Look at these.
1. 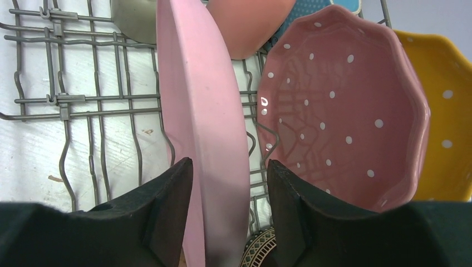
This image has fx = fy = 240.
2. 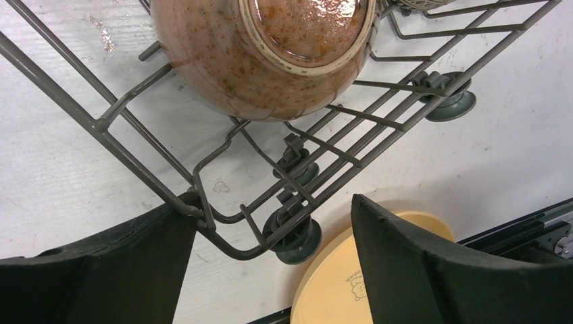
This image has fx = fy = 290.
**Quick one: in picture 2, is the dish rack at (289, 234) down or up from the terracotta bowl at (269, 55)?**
down

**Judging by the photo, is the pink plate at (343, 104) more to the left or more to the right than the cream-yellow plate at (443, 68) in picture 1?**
left

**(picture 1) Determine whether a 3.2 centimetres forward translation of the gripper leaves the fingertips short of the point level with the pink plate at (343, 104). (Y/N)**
Y.

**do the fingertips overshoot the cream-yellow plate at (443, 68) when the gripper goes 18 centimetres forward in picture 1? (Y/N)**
Y.

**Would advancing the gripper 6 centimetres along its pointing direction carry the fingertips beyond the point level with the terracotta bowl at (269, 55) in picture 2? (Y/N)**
Y.

